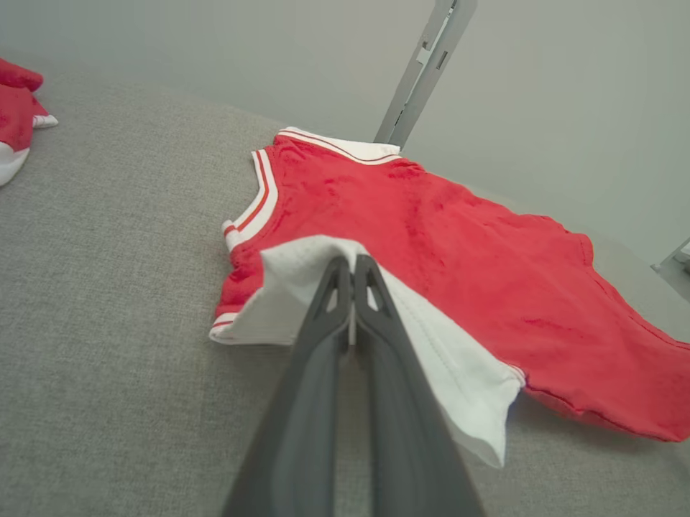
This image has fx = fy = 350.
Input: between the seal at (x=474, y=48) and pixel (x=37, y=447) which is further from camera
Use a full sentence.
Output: No seal in view, so I can't say.
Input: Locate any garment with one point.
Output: (x=488, y=288)
